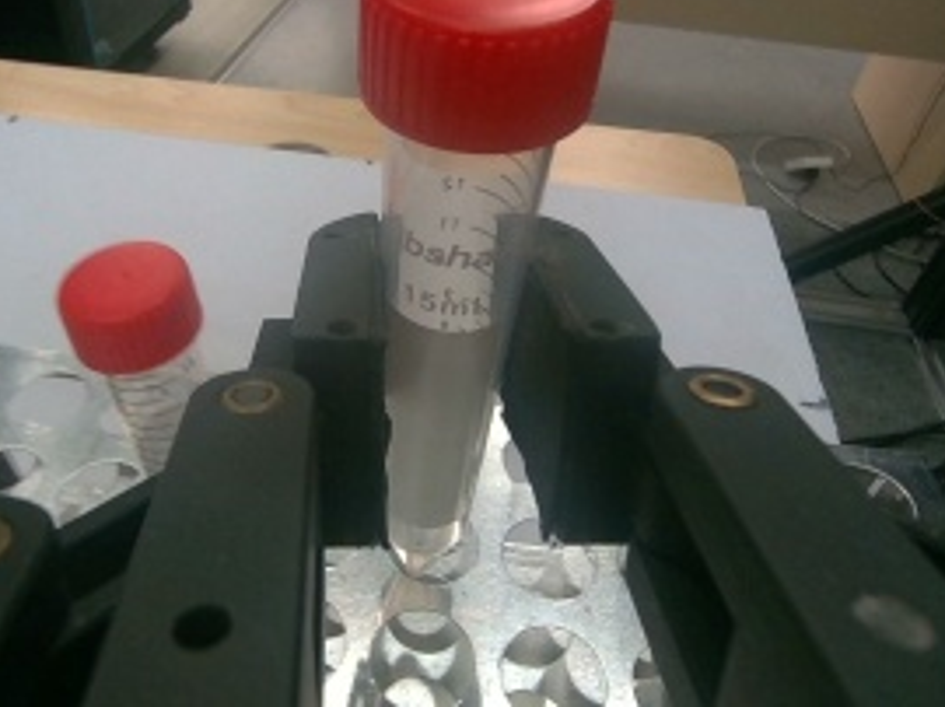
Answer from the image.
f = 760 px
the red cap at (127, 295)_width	0.019 m
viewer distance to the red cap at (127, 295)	0.116 m
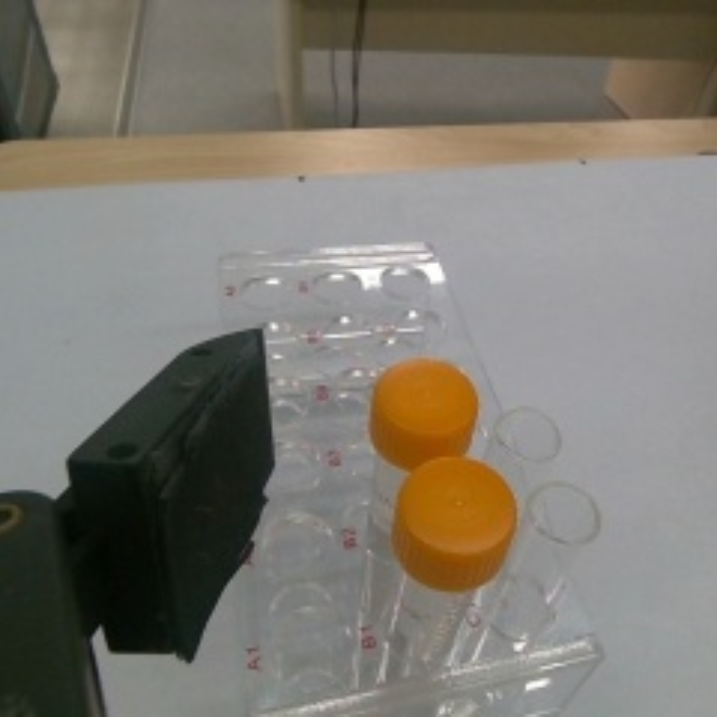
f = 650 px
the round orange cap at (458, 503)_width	0.020 m
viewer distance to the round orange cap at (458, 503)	0.110 m
